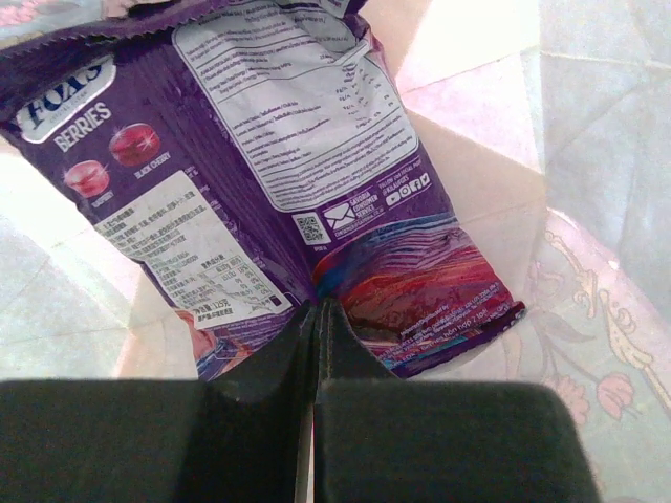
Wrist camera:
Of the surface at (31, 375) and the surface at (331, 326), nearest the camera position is the surface at (331, 326).
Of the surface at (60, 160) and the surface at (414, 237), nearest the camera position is the surface at (60, 160).
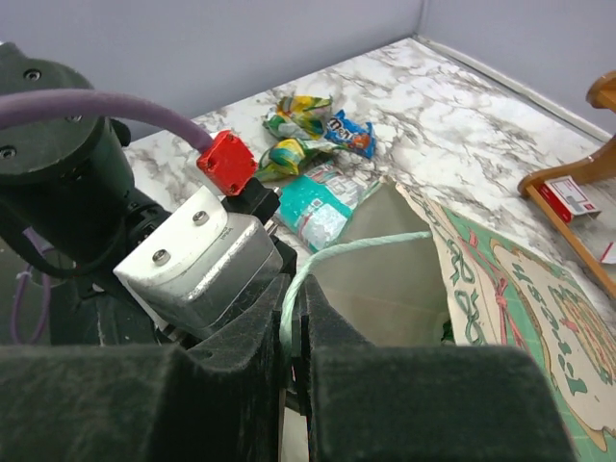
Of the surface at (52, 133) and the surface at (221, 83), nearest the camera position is the surface at (52, 133).
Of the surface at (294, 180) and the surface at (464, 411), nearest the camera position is the surface at (464, 411).
